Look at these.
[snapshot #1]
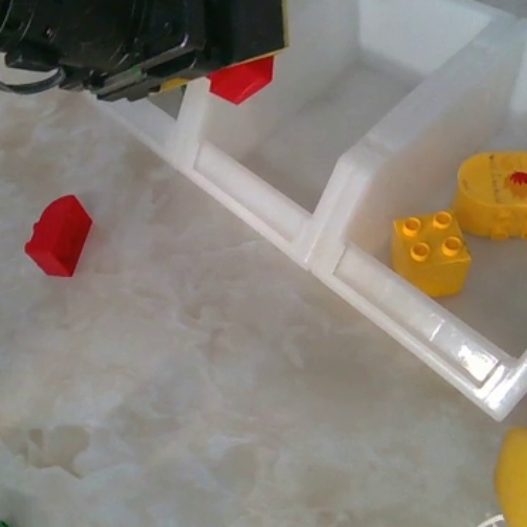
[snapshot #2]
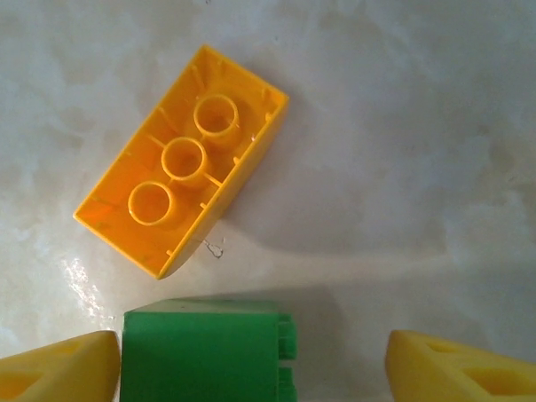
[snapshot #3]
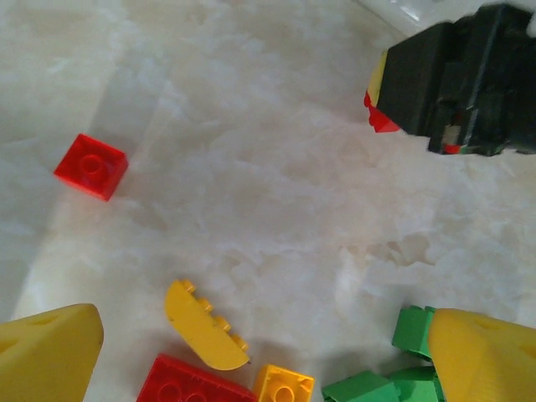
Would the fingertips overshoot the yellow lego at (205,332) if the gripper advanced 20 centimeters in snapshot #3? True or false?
True
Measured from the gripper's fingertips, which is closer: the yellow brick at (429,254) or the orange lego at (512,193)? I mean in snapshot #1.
The yellow brick
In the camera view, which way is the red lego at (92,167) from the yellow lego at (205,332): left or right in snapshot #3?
Left
